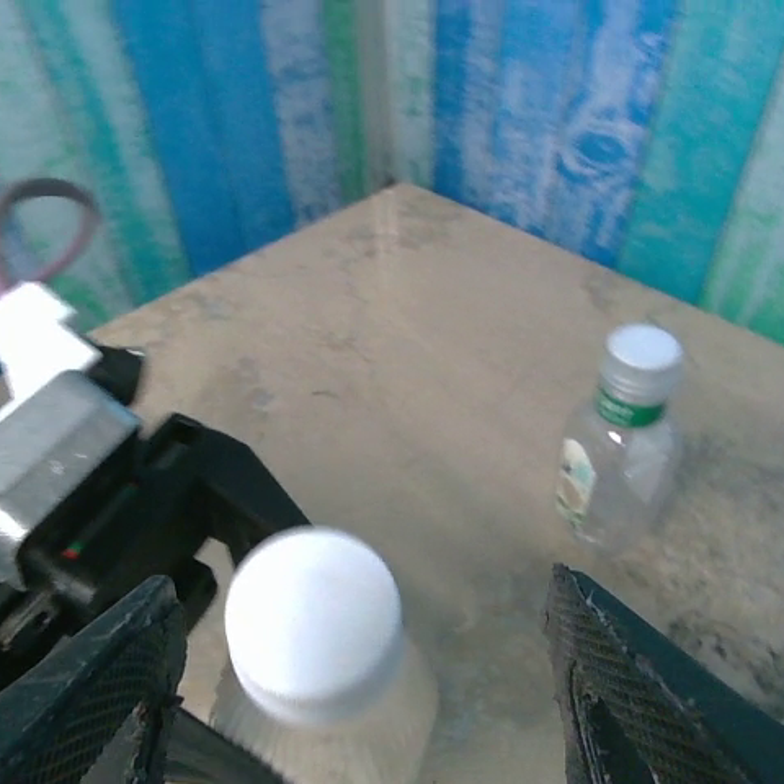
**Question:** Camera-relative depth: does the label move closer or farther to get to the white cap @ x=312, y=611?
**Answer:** closer

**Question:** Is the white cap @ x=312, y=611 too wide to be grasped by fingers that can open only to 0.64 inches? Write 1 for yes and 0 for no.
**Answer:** 1

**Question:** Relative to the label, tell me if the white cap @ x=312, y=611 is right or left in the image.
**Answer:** left

